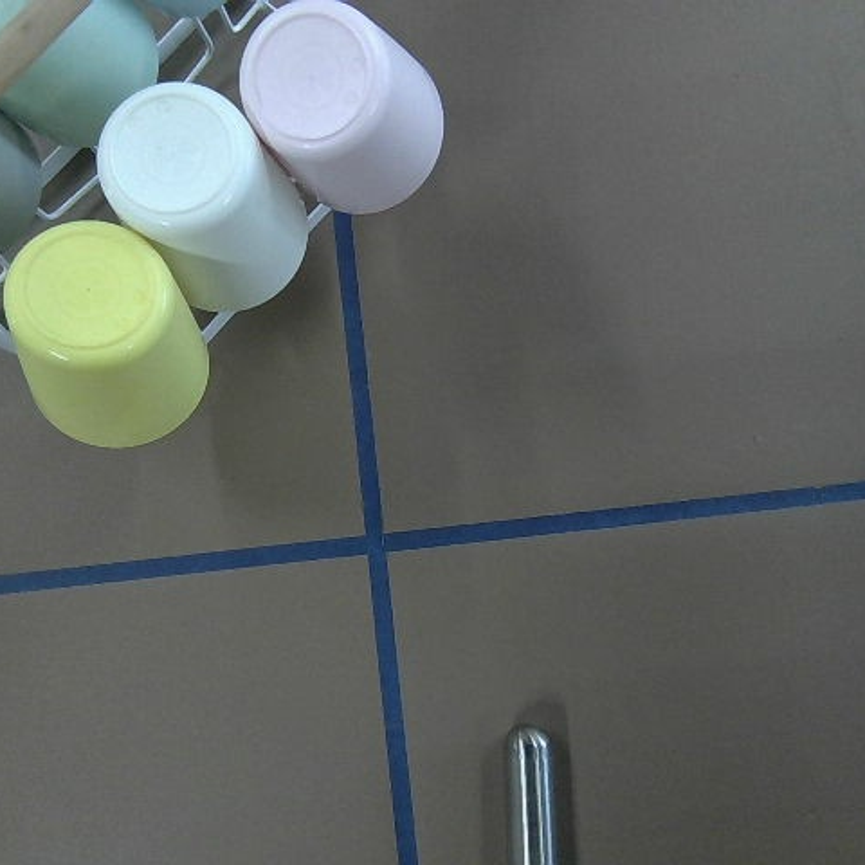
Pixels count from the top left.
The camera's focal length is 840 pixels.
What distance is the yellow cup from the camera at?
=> 29.5 cm
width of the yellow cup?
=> 6.5 cm
